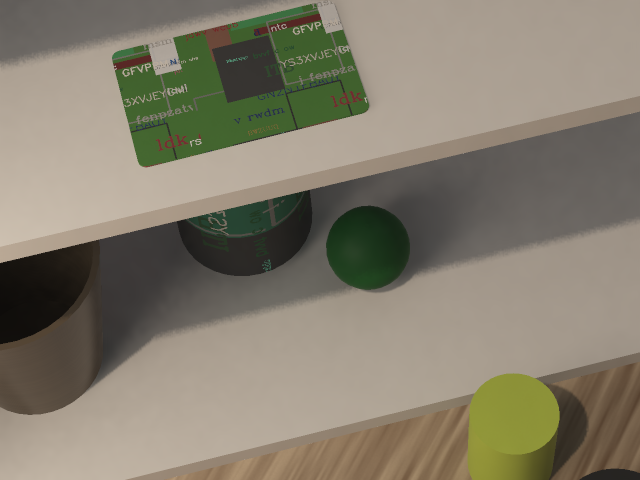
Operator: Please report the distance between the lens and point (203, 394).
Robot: About 805 mm.
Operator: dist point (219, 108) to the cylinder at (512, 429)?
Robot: About 209 mm.
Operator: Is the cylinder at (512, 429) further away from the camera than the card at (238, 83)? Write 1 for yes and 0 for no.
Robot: 1
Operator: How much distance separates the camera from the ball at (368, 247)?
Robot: About 798 mm.
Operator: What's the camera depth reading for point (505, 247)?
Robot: About 837 mm.
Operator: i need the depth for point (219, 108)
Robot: About 629 mm.
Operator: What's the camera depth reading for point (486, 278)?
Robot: About 829 mm.
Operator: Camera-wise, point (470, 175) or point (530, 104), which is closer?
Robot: Point (530, 104).
